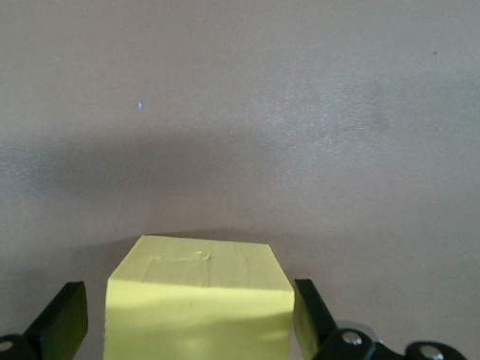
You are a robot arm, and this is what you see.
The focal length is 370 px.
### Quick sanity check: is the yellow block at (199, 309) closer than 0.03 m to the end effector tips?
No.

